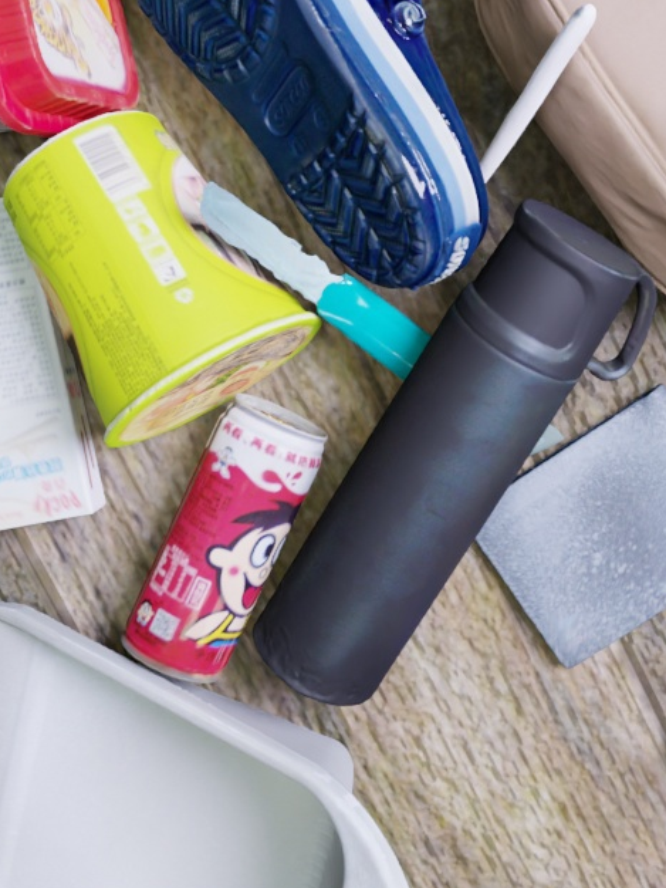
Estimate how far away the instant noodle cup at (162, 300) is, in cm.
59.2
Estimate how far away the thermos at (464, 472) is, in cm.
59.2
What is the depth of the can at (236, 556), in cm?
63.0
